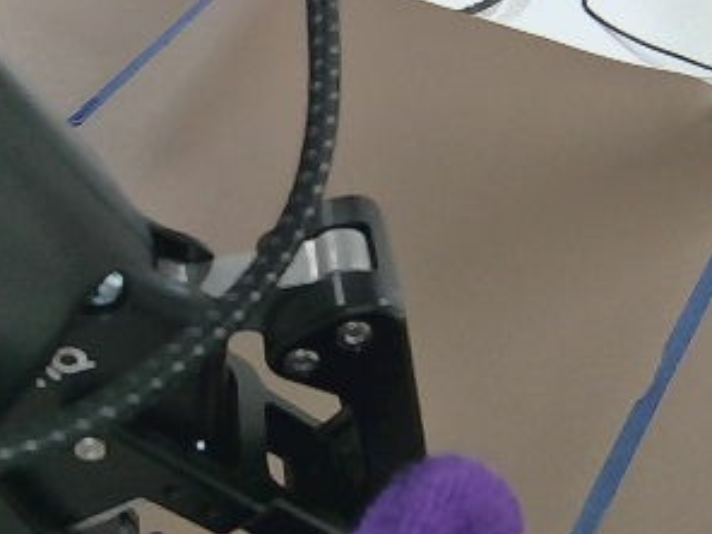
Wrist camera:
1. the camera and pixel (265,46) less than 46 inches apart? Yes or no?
Yes.
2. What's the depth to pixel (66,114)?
I'd estimate 29.4 inches.
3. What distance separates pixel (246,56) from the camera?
30.7 inches or so.
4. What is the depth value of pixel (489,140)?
Estimated at 28.3 inches.
